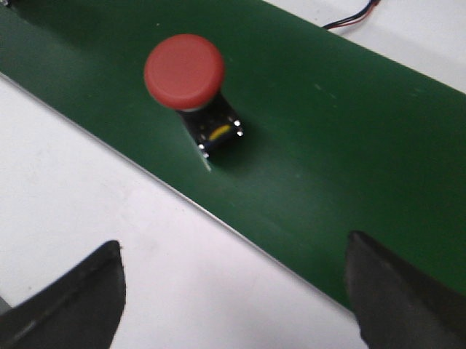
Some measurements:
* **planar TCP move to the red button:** Left by 25 millimetres, then up by 54 millimetres
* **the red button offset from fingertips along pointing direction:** 77 millimetres
